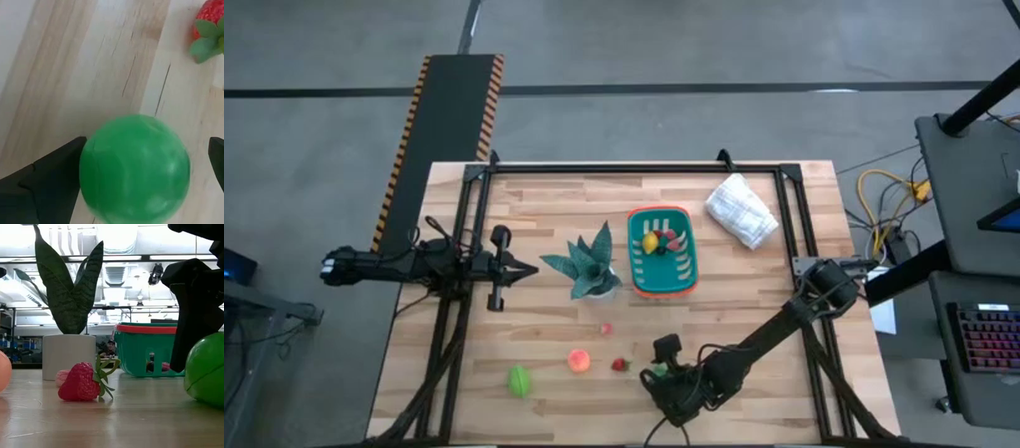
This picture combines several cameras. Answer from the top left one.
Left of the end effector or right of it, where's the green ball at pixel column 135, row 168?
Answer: Left
